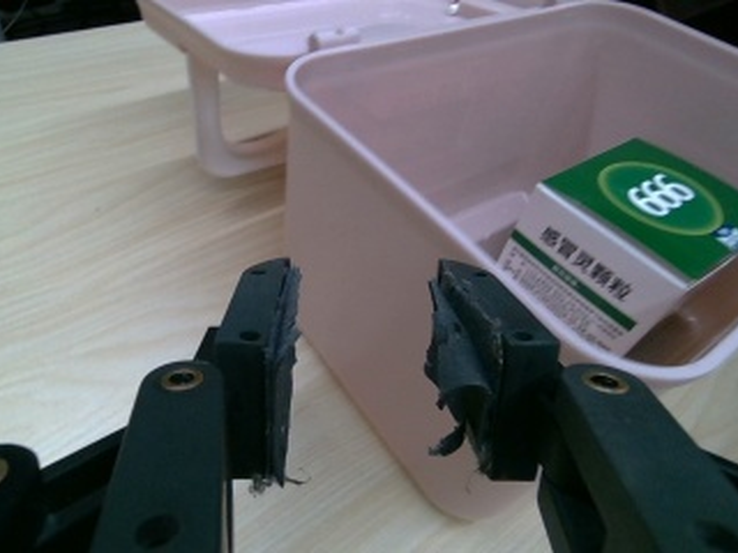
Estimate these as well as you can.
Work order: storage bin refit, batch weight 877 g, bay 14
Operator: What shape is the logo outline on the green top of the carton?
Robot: It's an oval ring around the digits.
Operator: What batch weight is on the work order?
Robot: 877 g
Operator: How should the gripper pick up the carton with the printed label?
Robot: Come in from above and grip opposite sides gently so the cardboard doesn't crush.
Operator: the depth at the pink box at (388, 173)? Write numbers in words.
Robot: one hundred forty-seven millimetres
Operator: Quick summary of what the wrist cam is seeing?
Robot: An open black gripper with worn, peeling finger pads is in front of a pink plastic bin holding a green and white 999 carton, on a light wood-grain table.
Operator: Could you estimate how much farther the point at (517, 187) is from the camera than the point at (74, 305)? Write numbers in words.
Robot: one hundred six millimetres
